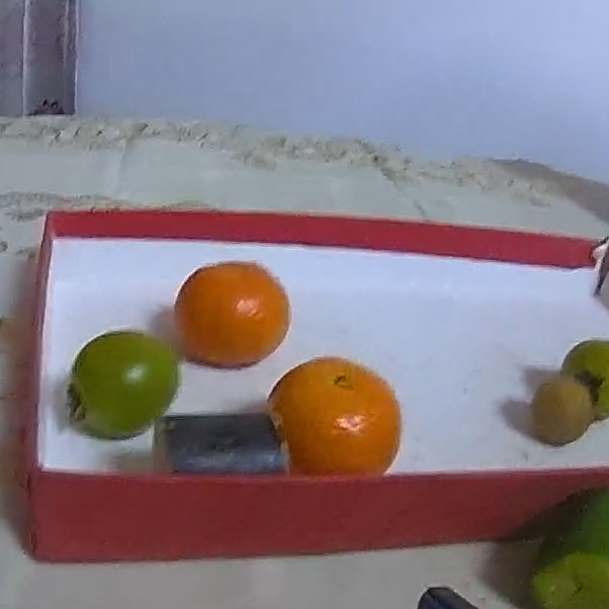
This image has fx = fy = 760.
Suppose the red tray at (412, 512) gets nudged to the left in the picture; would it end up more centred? yes
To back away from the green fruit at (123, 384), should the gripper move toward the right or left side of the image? right
